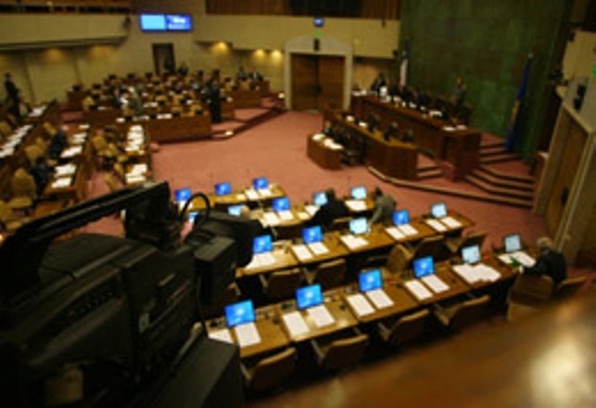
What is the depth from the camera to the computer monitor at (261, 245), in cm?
664.8
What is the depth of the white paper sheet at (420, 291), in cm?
579.7
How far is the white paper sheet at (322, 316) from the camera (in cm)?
524.2
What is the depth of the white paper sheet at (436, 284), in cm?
596.3
